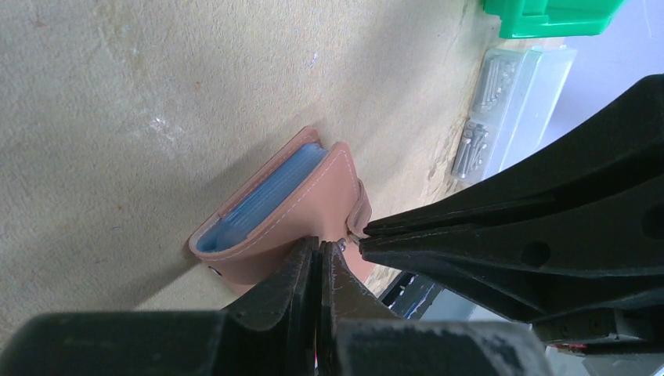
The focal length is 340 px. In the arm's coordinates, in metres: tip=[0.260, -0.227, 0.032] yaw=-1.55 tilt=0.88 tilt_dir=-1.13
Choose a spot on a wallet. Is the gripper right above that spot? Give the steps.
Wallet: at (303, 199)
Going straight down, the gripper lands at: (276, 219)
Error right in the image ≈ -0.005 m, after correcting for the viewing angle (in raw pixels, the point is right of the landing spot)
Error up in the image ≈ 0.025 m
Image right, in the arm's axes = (cos(yaw), sin(yaw)) = (cos(-1.55), sin(-1.55)) = (0.021, -1.000)
Image up, in the arm's axes = (-sin(yaw), cos(yaw)) = (1.000, 0.021)
Move = error right · image right + error up · image up = -0.005 · (0.021, -1.000) + 0.025 · (1.000, 0.021) = (0.025, 0.006) m
New position = tip + move = (0.260, -0.227) + (0.025, 0.006) = (0.285, -0.221) m
Distance to move = √(0.025² + 0.006²) = 0.026 m
Lined up (within 0.02 m)? 0.026 ≥ 0.02, so no
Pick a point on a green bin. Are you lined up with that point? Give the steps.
Green bin: at (535, 19)
Going straight down, the gripper lands at: (276, 219)
Error right in the image ≈ 0.198 m
Error up in the image ≈ 0.084 m
Image right, in the arm's axes = (cos(yaw), sin(yaw)) = (cos(-1.55), sin(-1.55)) = (0.021, -1.000)
Image up, in the arm's axes = (-sin(yaw), cos(yaw)) = (1.000, 0.021)
Move = error right · image right + error up · image up = 0.198 · (0.021, -1.000) + 0.084 · (1.000, 0.021) = (0.088, -0.196) m
New position = tip + move = (0.260, -0.227) + (0.088, -0.196) = (0.348, -0.423) m
Distance to move = √(0.088² + (-0.196)²) = 0.215 m
Lined up (within 0.02 m)? 0.215 ≥ 0.02, so no
